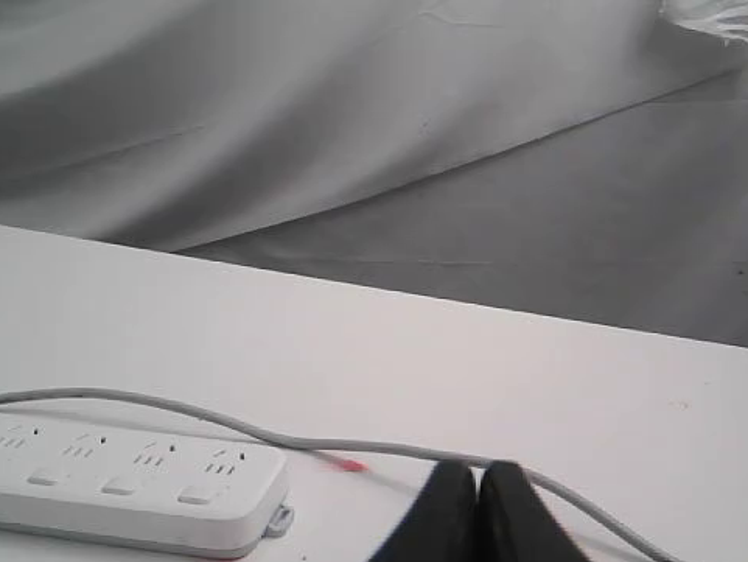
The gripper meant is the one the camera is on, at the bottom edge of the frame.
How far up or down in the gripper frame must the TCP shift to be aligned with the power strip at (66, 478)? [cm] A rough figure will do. It's 14 cm down.
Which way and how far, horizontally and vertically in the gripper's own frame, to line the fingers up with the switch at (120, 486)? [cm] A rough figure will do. Shift 18 cm left and 14 cm down.
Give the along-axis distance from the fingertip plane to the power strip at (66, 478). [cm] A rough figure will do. Looks like 26 cm.
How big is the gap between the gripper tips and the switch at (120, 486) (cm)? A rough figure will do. That's about 35 cm.
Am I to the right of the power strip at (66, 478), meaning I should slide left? Yes.
